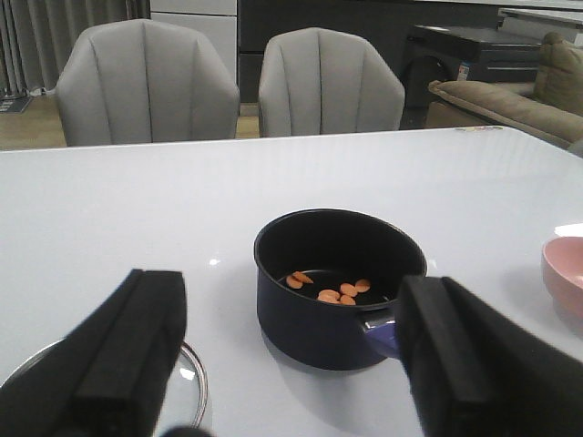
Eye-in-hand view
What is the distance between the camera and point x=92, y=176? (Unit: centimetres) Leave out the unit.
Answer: 74.3
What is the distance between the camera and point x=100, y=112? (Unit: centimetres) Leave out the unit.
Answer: 119.9
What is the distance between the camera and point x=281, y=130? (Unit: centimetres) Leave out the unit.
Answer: 133.5
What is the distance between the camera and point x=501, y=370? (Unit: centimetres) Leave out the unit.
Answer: 7.7
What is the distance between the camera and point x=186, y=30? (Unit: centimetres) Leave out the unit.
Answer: 128.7
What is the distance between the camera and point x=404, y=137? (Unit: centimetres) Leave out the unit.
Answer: 102.3
